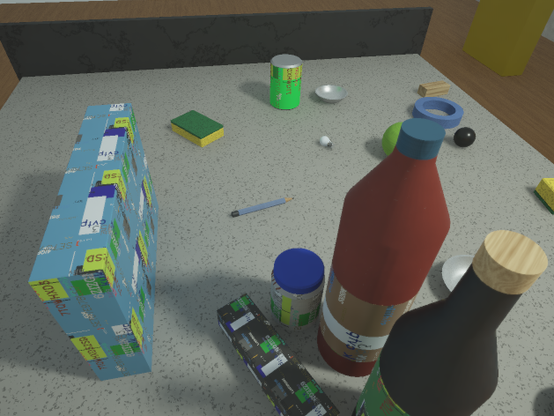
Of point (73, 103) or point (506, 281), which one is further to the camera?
point (73, 103)

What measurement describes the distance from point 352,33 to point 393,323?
984 millimetres

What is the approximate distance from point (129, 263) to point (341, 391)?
0.921 ft

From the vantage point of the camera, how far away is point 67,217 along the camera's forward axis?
35.0 centimetres

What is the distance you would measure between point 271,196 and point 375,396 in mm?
417

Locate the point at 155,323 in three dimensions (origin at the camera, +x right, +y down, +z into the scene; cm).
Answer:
(-16.0, 15.1, 48.6)

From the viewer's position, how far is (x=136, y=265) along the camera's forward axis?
1.415 feet

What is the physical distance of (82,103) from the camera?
2.976 feet

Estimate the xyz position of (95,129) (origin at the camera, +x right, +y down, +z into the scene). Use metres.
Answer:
(-0.226, -0.098, 0.463)

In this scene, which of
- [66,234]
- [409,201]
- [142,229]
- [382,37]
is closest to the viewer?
[409,201]

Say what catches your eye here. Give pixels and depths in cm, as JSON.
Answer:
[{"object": "sponge", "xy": [197, 128], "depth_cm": 78.7}, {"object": "bowl", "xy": [331, 93], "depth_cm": 96.5}, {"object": "block", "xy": [433, 89], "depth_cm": 96.0}, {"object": "ball", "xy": [464, 137], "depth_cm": 77.7}]

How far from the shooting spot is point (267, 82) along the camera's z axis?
40.03 inches

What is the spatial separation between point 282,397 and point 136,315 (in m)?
0.178

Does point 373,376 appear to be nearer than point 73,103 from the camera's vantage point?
Yes

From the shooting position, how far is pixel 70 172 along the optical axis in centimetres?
39.9

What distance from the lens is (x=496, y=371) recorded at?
0.816 feet

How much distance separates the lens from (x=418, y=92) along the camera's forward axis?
0.983 meters

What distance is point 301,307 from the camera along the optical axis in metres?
0.438
